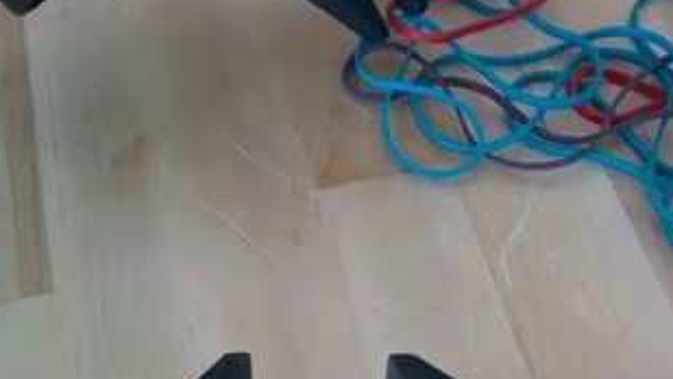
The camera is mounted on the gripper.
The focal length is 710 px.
the point at (382, 38) z-depth:
23 centimeters
the point at (432, 99) observed depth:
24 centimeters
camera-to-point at (125, 92) distance:
24 centimeters
depth to the point at (451, 35):
25 centimeters
range to the point at (86, 88):
25 centimeters
the point at (40, 186) depth (from camera):
23 centimeters
